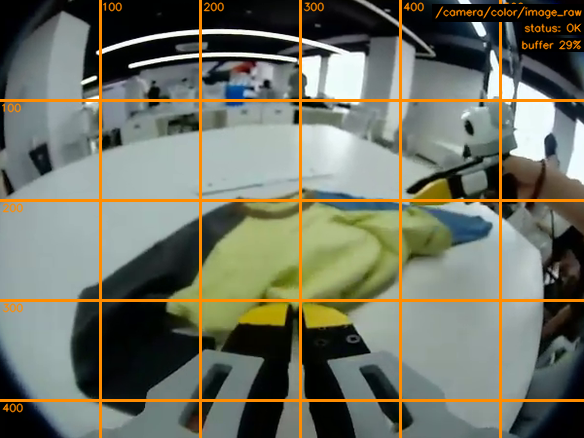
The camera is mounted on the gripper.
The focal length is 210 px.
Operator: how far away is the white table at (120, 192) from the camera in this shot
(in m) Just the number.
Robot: 0.330
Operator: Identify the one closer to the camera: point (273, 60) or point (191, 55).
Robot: point (191, 55)
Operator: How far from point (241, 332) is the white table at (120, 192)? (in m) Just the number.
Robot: 0.442
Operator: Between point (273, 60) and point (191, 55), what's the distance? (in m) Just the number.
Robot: 2.621
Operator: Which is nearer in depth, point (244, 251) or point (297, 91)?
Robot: point (244, 251)
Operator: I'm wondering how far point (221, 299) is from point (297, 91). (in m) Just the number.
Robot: 4.887
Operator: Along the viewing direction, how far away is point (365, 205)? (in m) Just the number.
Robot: 0.355
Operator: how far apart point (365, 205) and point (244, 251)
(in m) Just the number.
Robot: 0.232
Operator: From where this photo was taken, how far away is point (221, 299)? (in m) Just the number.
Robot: 0.166
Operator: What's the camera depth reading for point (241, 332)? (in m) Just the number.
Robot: 0.082
